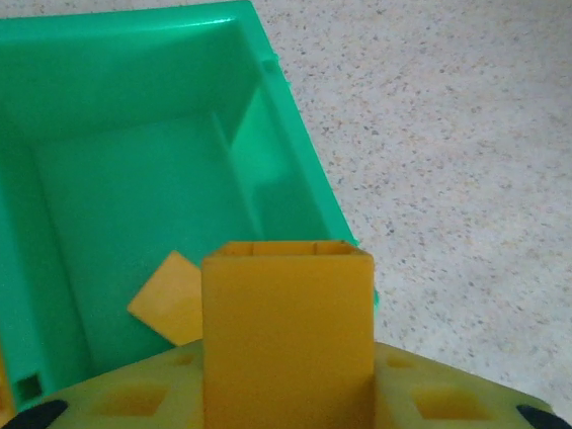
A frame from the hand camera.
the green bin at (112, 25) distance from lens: 149mm
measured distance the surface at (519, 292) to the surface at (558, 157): 128mm
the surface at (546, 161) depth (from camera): 314mm
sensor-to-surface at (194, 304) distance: 172mm
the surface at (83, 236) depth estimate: 194mm
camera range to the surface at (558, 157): 319mm
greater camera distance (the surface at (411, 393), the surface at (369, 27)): the surface at (369, 27)
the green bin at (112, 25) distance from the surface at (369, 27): 208mm
